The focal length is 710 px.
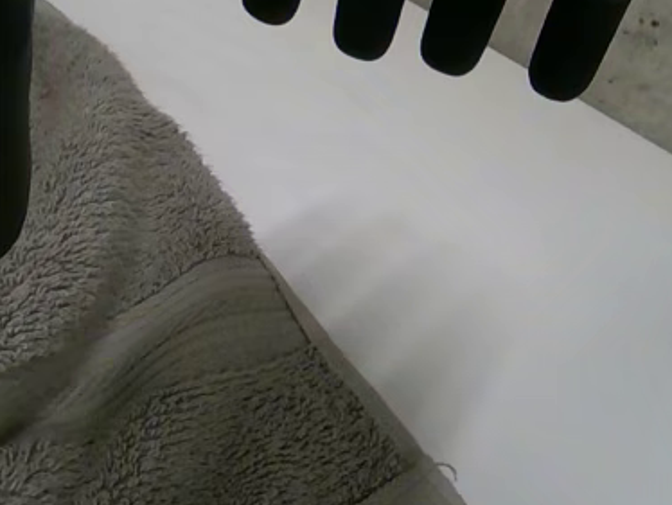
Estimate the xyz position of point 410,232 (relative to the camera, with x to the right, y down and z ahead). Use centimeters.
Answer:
(3.2, -0.9, 31.6)

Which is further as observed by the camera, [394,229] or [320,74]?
[320,74]

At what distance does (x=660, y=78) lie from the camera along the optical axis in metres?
0.563

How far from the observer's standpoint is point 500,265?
12.73 inches

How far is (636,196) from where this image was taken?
46.0 cm

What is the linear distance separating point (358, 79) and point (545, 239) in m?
0.152

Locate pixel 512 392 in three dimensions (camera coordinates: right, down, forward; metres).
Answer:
(0.062, 0.049, 0.260)

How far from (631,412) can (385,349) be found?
0.101 m

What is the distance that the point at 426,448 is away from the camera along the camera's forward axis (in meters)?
0.224

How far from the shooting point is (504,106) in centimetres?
49.8

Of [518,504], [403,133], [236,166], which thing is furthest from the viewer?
[403,133]

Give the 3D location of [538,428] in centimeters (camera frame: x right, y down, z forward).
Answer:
(6.9, 6.0, 25.2)

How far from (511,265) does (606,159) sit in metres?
0.211

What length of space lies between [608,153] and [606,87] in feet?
0.341

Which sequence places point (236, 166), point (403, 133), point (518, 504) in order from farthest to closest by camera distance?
point (403, 133) > point (236, 166) > point (518, 504)

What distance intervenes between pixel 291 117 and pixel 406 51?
187 millimetres

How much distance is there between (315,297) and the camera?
25.8 centimetres

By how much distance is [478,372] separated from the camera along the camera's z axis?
0.859 ft

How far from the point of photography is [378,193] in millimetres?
333

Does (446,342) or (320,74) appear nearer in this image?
(446,342)

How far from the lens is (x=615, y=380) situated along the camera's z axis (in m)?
0.290

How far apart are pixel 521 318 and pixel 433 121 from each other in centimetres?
16.6

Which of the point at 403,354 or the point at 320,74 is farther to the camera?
the point at 320,74
